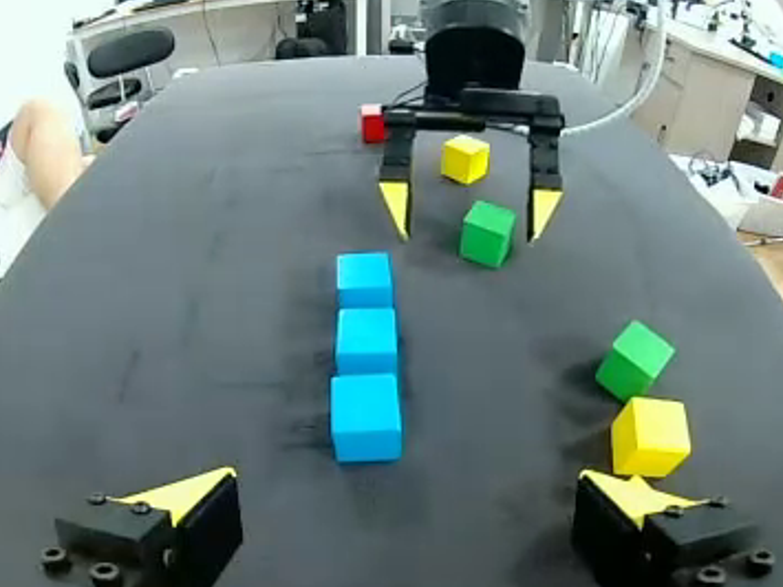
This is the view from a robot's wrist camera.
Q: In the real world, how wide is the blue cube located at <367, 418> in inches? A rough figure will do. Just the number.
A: 1
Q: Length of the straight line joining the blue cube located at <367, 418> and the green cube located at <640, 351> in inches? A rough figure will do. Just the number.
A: 6
